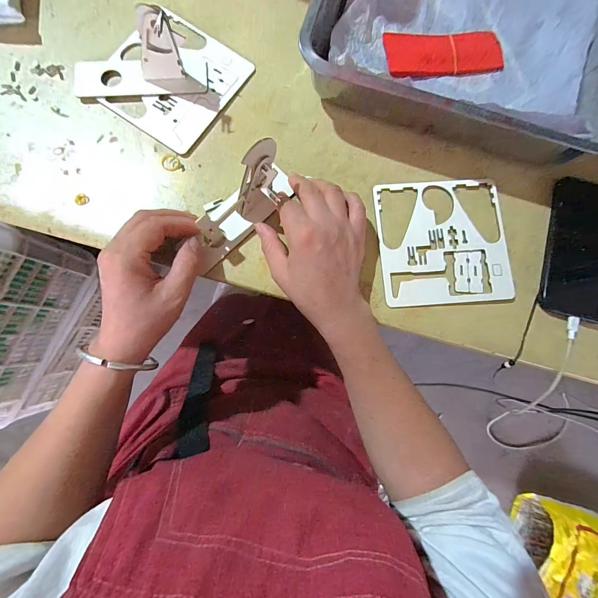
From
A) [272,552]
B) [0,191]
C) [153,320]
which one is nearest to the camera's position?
[272,552]

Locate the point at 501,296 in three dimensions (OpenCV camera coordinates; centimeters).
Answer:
(22.3, -0.3, 33.9)

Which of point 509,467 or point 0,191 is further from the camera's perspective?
point 509,467

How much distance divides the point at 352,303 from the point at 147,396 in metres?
0.35

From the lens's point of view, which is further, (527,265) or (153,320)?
(527,265)

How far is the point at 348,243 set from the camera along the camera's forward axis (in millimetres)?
299

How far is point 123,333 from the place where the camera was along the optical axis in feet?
0.87

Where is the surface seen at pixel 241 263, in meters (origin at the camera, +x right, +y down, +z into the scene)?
(-0.063, -0.039, 0.336)

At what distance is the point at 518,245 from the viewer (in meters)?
0.36

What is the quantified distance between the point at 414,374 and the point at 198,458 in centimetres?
98.8

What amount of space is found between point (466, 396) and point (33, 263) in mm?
1300

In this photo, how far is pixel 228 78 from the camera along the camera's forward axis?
0.36 meters

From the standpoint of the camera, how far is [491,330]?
0.34m

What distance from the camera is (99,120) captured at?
0.35m

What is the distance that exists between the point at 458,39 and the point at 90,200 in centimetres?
47.3

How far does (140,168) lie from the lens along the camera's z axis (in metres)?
0.35

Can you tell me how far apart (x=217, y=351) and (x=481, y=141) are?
47.7cm

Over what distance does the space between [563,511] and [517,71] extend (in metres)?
1.21

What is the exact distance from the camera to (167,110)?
1.166 ft

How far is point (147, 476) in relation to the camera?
24.1cm

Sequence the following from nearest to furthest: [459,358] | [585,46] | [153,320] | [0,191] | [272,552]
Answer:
1. [272,552]
2. [153,320]
3. [0,191]
4. [585,46]
5. [459,358]

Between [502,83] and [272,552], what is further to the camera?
[502,83]

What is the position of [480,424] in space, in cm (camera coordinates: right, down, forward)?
(64.3, 44.4, 109.1)
